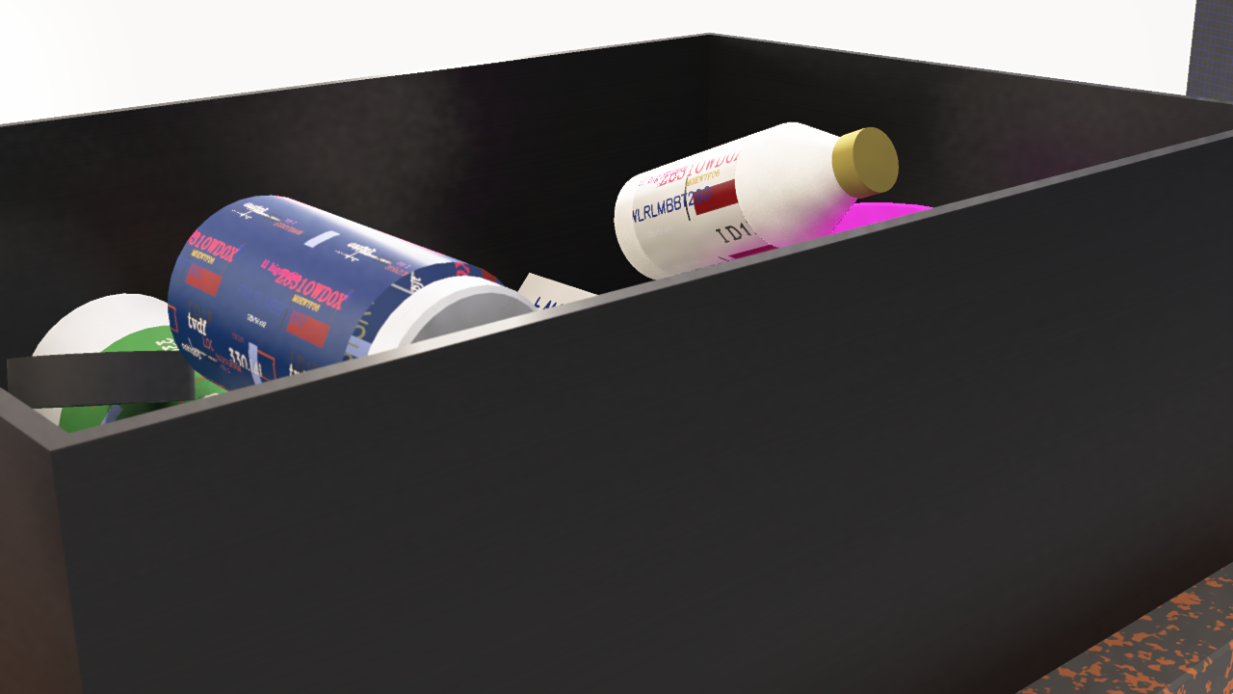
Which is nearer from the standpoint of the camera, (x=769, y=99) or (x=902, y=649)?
(x=902, y=649)

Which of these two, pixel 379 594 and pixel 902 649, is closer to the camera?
pixel 379 594

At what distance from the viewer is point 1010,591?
2.084ft

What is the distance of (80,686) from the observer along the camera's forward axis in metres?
0.36

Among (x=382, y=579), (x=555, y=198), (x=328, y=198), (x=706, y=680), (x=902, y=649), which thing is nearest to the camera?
(x=382, y=579)

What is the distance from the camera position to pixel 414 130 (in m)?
0.86

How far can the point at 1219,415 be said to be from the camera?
2.375 ft

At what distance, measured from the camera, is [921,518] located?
0.58 metres

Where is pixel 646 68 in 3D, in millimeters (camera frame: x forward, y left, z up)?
(965, -19, 172)

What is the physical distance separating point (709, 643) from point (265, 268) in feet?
0.62

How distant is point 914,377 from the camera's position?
0.56 m

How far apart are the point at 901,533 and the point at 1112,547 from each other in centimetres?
16.0

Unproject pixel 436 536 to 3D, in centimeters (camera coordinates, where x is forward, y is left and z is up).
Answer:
(42.4, 4.9, -5.2)

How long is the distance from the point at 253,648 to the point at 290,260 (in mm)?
146

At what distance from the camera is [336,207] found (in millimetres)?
839

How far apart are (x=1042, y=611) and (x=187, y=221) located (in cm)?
45.0

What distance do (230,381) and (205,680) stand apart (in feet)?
0.50

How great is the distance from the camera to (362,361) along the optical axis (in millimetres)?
399

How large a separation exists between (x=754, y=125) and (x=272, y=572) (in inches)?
25.41

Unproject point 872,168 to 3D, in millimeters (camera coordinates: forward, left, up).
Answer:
(699, -115, 80)

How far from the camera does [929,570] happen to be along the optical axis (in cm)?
59.1

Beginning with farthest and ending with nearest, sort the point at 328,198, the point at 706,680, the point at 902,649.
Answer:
the point at 328,198
the point at 902,649
the point at 706,680

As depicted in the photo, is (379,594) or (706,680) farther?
(706,680)
